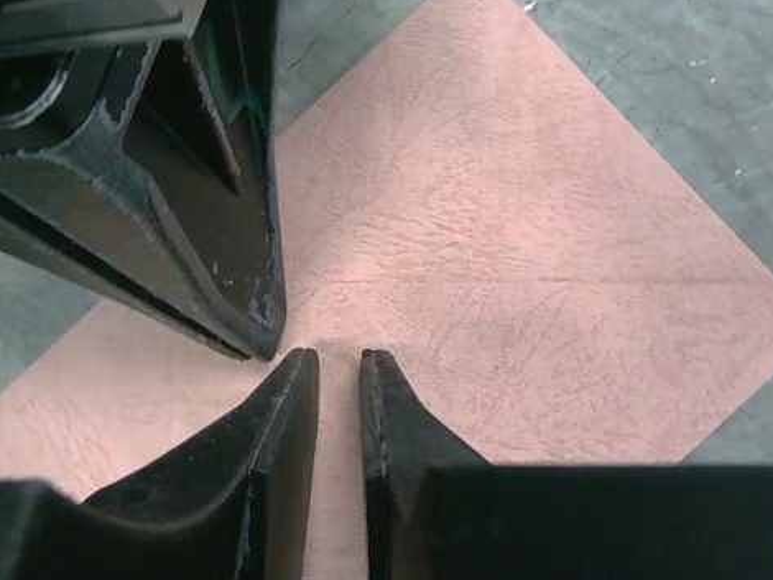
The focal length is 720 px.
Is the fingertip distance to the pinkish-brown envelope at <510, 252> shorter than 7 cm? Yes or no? yes
